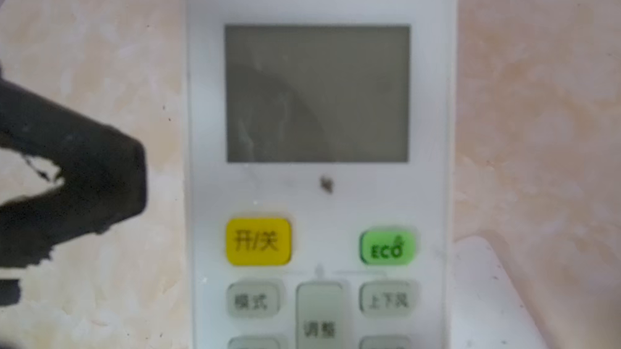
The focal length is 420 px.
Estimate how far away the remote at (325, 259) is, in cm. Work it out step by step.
Real size ≈ 5.2 cm
Endpoints: (187, 259), (449, 259)
Apparent size = 449 − 187 = 262 px
Depth = focal length × real size ÷ apparent size = 420 × 5.2 ÷ 262 = 8.3 cm
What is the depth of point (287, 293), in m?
0.082
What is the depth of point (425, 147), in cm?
8.1
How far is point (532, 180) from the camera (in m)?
0.247
